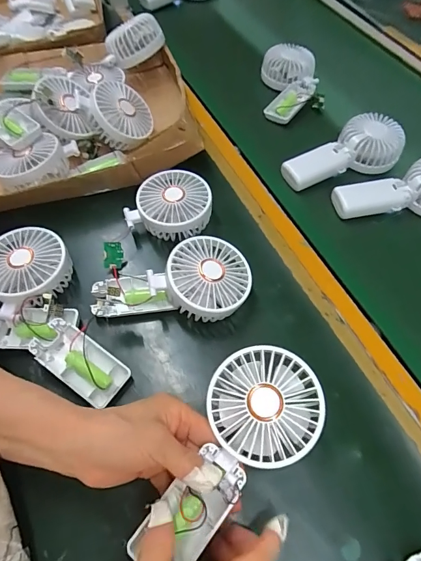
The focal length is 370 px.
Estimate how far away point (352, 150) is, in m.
0.477
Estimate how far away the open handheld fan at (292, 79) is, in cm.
59.4
